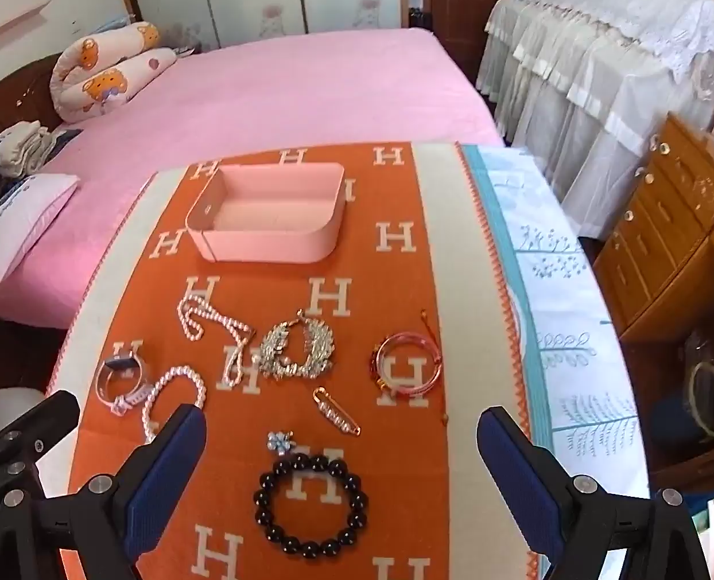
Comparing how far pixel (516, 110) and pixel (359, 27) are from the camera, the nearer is pixel (516, 110).
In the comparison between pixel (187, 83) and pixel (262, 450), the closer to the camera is pixel (262, 450).
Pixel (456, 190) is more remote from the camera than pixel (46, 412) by 36 cm.
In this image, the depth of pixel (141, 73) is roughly 134 cm.
